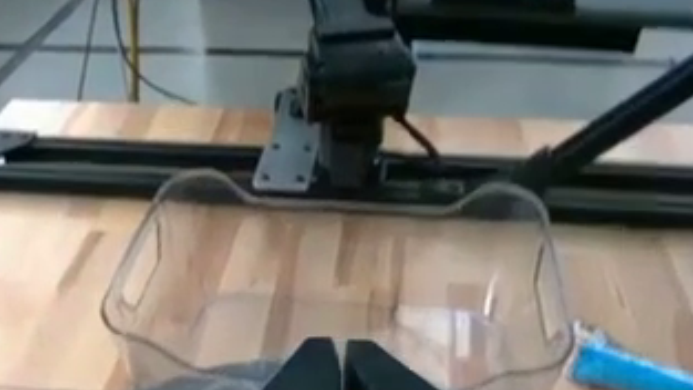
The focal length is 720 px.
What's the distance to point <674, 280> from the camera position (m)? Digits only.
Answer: 0.573
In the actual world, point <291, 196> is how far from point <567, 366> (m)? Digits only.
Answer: 0.266
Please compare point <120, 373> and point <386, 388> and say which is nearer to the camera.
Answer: point <386, 388>
